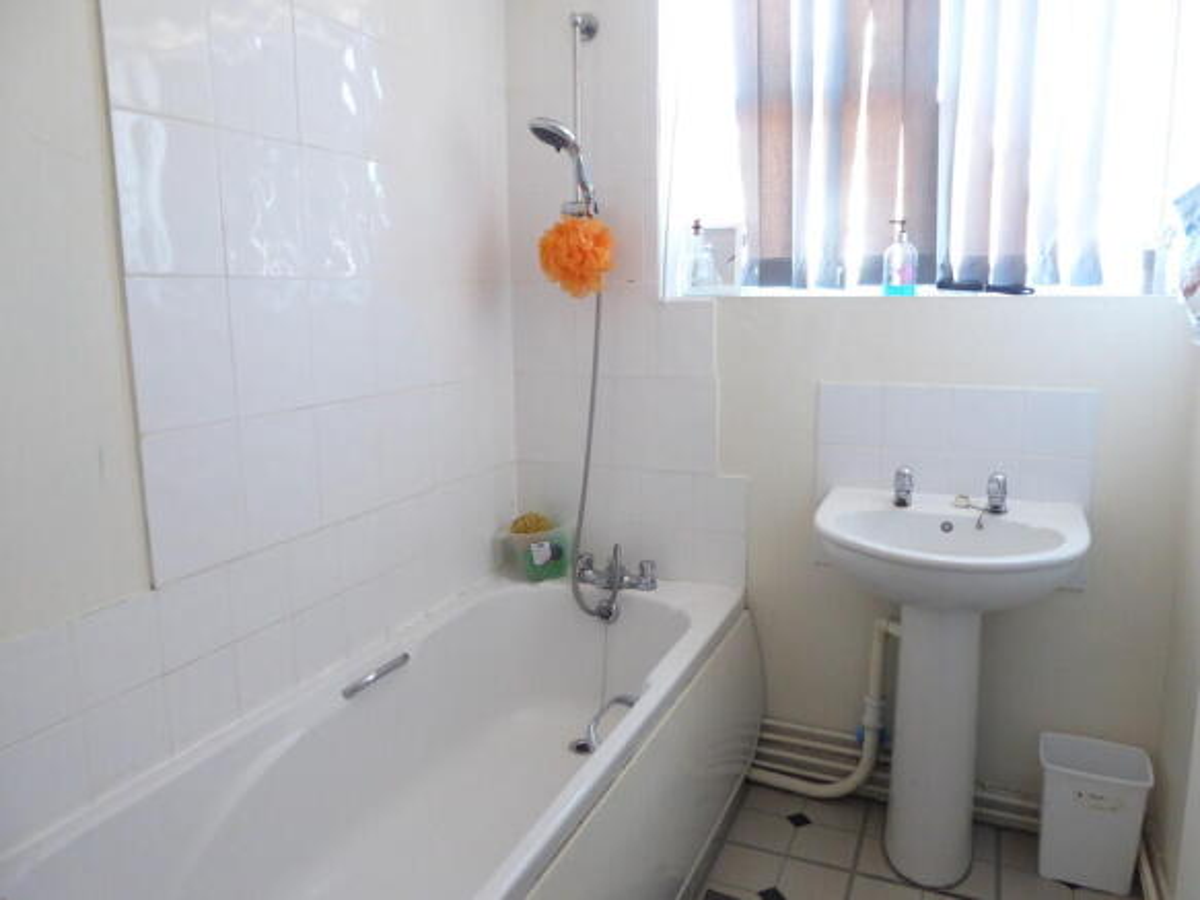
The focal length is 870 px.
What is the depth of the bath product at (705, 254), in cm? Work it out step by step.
Edges: (694, 219), (710, 290)
Real size: about 19.6 cm
Apparent size = sqrt((710 - 694)^2 + (290 - 219)^2) = 73 px
Depth = focal length * real size / apparent size = 870 * 19.6 / 73 = 233.6 cm
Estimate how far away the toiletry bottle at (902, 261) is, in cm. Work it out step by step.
Edges: (902, 218), (899, 295)
Real size: about 19.1 cm
Apparent size = sqrt((902 - 899)^2 + (295 - 218)^2) = 77 px
Depth = focal length * real size / apparent size = 870 * 19.1 / 77 = 215.8 cm
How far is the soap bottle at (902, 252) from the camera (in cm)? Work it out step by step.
Edges: (902, 218), (899, 295)
Real size: about 19.0 cm
Apparent size = sqrt((902 - 899)^2 + (295 - 218)^2) = 77 px
Depth = focal length * real size / apparent size = 870 * 19.0 / 77 = 214.7 cm
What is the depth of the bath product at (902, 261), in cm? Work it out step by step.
Edges: (902, 218), (899, 295)
Real size: about 18.9 cm
Apparent size = sqrt((902 - 899)^2 + (295 - 218)^2) = 77 px
Depth = focal length * real size / apparent size = 870 * 18.9 / 77 = 213.5 cm
